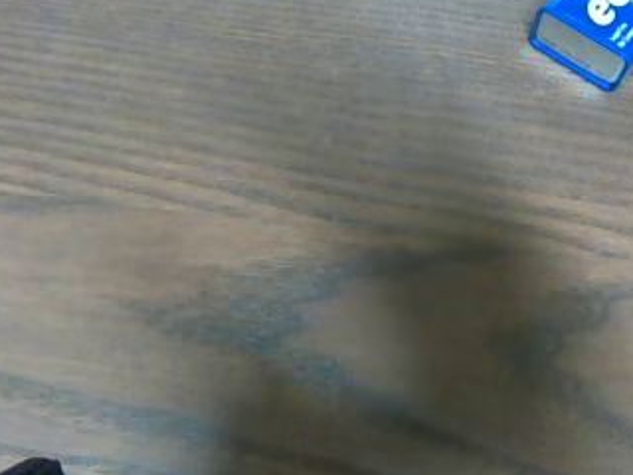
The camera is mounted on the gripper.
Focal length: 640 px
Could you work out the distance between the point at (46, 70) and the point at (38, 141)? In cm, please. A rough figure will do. 3
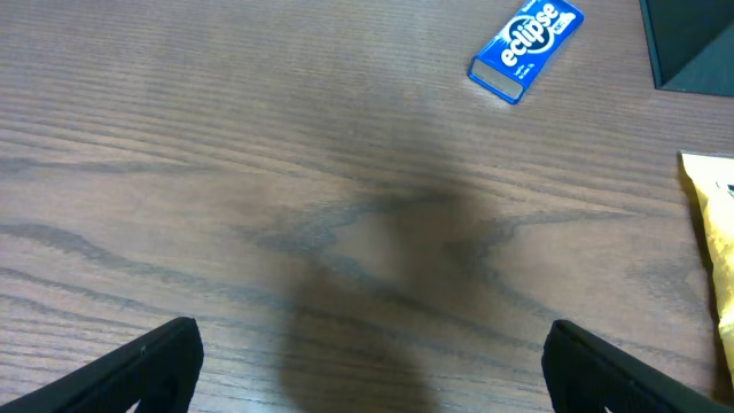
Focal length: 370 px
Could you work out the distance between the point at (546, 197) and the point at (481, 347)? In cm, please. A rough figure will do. 9
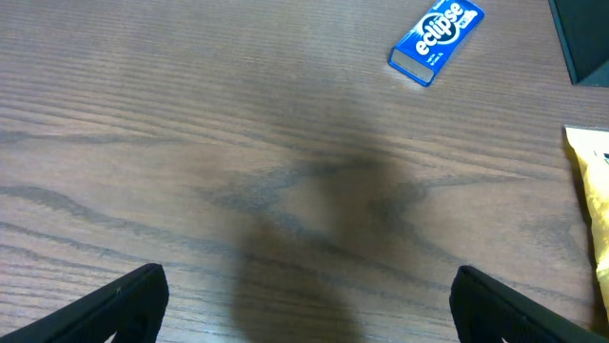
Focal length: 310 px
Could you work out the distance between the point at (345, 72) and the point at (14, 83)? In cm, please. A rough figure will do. 26
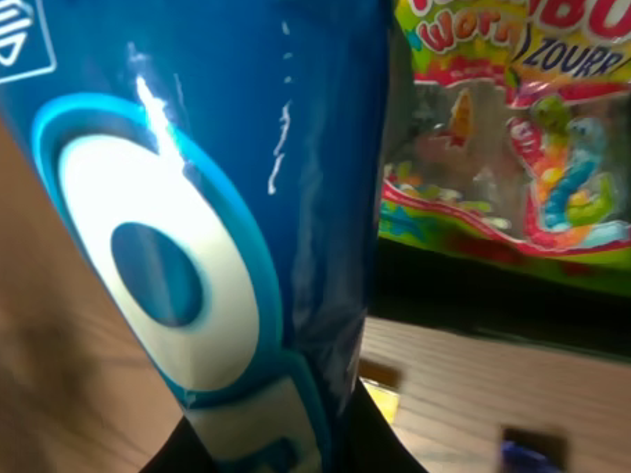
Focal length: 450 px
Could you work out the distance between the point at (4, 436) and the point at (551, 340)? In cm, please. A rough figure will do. 41
